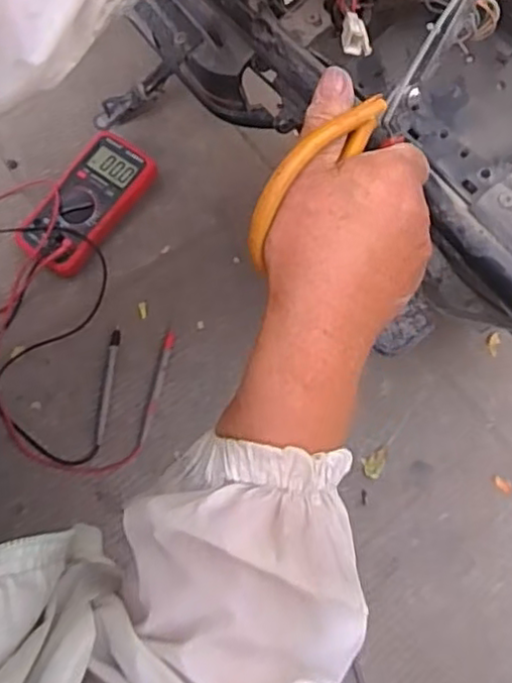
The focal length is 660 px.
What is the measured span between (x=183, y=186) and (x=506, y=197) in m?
0.585

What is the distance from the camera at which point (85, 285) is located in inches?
32.78

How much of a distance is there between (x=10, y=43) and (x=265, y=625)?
11.02 inches

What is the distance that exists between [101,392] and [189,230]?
0.231 m

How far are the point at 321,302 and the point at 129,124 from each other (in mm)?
703

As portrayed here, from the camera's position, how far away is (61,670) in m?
0.301

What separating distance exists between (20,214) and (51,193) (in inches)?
2.27

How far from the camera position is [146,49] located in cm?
92.1

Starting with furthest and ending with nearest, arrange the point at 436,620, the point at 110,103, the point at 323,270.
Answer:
the point at 110,103 > the point at 436,620 > the point at 323,270

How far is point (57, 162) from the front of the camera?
890 millimetres

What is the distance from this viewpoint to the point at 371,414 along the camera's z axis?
2.704 ft

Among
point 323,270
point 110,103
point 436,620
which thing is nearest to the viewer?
point 323,270

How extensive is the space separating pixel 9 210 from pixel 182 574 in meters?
0.674

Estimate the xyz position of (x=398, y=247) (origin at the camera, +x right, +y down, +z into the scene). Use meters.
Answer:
(0.069, -0.047, 0.314)

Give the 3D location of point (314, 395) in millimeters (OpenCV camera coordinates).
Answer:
(26, 21, 303)

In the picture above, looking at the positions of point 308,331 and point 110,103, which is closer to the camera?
point 308,331

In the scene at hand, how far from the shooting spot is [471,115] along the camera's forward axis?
1.421 ft

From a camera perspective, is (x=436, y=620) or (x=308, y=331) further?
(x=436, y=620)

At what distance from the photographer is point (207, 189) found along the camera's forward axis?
0.879 meters

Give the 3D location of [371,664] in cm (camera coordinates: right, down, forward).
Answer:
(11.7, 31.3, 75.6)

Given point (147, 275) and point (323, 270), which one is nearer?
point (323, 270)

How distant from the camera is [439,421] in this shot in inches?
32.07

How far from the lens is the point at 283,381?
0.298 m
